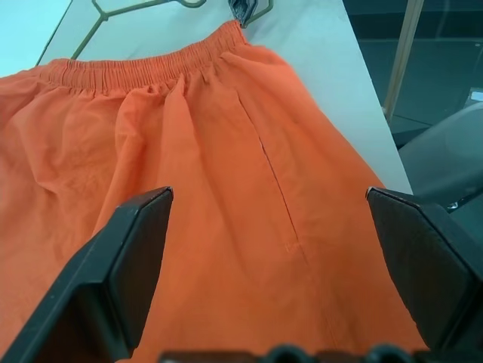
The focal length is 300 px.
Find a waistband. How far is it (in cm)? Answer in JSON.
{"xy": [98, 75], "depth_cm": 26.4}
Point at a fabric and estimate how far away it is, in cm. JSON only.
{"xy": [272, 261], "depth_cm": 16.3}
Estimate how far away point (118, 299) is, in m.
0.062
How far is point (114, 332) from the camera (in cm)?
6.4
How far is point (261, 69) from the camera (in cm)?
23.0
